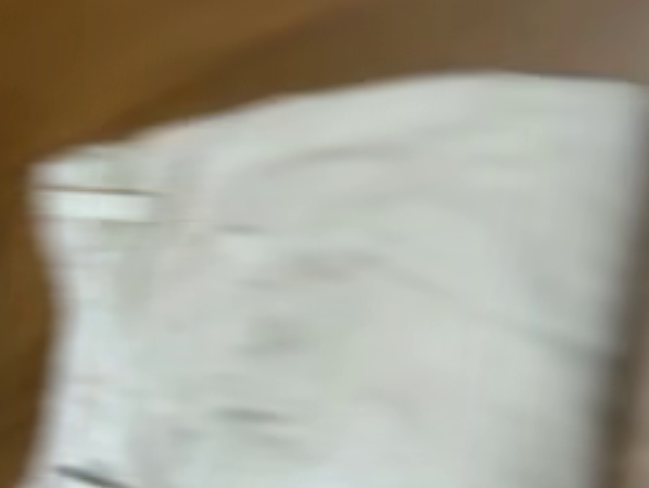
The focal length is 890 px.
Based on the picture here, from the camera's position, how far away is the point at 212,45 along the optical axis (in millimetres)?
438

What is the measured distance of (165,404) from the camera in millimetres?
368

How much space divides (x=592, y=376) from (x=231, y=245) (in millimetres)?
144

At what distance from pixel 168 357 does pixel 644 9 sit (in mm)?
231

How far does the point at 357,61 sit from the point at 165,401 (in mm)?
171

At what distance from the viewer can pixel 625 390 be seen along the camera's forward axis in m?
0.337

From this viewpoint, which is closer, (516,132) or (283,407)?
(516,132)

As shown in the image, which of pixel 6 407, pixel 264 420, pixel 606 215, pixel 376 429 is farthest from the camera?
pixel 6 407

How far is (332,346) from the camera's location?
1.063 feet

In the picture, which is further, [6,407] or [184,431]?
[6,407]

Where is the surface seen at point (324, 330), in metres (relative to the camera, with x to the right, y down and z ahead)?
(-0.001, 0.032, 0.327)

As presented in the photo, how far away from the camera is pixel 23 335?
0.489m

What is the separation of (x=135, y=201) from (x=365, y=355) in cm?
12.7

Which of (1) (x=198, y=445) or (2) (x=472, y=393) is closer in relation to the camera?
(2) (x=472, y=393)

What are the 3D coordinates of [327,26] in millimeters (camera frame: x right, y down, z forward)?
(0, -99, 408)

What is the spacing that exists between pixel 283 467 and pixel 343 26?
0.197 m

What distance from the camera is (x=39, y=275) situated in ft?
1.589

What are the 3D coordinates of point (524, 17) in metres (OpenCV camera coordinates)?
(0.079, -0.090, 0.364)

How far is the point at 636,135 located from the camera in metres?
0.294

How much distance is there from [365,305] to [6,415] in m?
0.270

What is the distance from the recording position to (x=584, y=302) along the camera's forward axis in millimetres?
290

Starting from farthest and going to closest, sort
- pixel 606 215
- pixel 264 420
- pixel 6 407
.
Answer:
pixel 6 407 > pixel 264 420 > pixel 606 215

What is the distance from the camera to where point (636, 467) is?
33.3 cm
